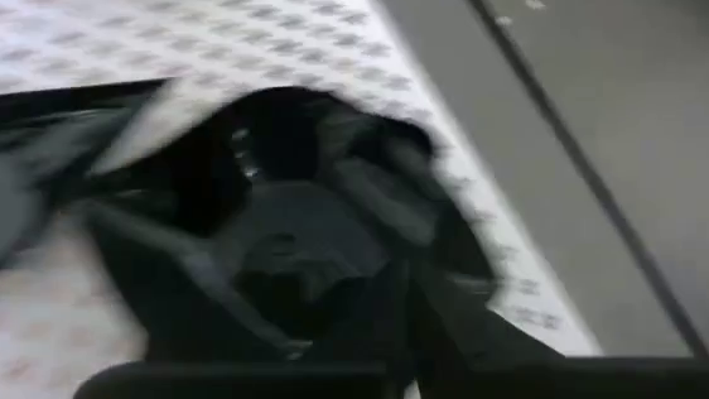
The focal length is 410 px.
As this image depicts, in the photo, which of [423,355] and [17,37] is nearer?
[423,355]

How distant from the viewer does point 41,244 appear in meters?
0.13

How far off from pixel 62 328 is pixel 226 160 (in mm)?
69

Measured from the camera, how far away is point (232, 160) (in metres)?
0.13

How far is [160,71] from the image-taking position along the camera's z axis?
0.15 m

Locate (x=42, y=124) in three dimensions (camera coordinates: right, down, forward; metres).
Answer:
(-0.095, -0.023, 0.127)

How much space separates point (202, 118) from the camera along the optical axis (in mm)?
133

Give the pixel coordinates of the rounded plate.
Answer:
(285, 229)

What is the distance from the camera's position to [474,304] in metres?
0.08

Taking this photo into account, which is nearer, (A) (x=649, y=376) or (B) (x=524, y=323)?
(A) (x=649, y=376)

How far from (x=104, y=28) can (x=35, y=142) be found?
4.7 centimetres

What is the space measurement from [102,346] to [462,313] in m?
0.11

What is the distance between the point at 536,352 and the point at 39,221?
13.7cm

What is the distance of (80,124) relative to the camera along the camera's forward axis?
13.0cm

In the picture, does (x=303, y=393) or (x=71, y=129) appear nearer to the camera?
(x=303, y=393)

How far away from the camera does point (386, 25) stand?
0.563 feet

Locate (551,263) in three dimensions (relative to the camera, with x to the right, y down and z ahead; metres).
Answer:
(0.083, 0.027, 0.167)

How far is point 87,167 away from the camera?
12.8cm
